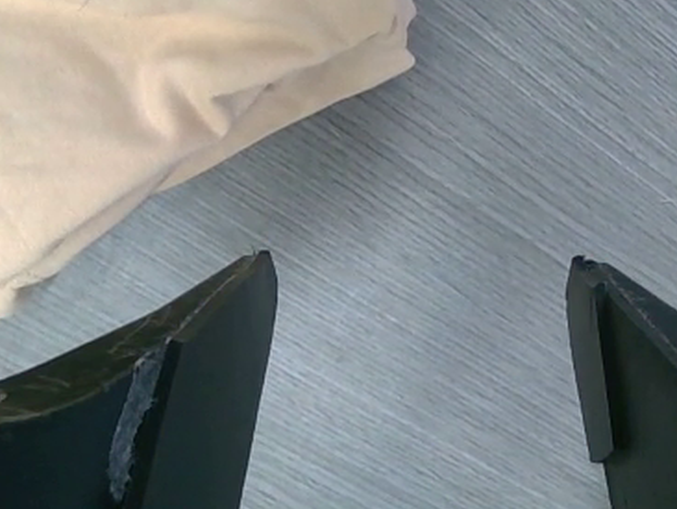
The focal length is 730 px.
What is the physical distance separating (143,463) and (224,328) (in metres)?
0.032

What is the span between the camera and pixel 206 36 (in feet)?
0.686

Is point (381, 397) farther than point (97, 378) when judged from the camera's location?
Yes

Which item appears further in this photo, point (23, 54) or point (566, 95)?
point (566, 95)

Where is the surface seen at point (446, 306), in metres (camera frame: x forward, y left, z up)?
(0.276, -0.042, -0.020)

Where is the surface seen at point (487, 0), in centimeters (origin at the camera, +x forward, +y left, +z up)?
(25.6, -5.5, 9.3)

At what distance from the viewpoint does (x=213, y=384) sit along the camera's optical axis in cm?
11.4

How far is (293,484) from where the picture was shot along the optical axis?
11.12 inches

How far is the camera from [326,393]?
277mm

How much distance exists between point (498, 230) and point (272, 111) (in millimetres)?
96

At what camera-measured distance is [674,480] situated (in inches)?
3.48

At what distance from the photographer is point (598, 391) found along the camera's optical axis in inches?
5.10

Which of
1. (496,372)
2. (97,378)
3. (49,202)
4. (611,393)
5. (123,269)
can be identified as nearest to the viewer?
(97,378)

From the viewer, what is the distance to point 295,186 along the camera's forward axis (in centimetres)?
26.2

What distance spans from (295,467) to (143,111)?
0.469ft

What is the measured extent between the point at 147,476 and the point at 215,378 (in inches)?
1.01

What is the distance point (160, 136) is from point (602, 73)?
164mm

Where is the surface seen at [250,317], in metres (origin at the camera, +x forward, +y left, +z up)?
(0.134, 0.015, -0.011)

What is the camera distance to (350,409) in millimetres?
279

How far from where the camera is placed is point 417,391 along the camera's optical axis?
0.281 meters

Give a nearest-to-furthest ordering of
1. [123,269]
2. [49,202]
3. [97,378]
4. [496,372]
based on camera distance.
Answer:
[97,378] → [49,202] → [123,269] → [496,372]

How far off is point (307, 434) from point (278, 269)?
2.50 inches

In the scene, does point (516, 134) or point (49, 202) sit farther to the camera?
point (516, 134)
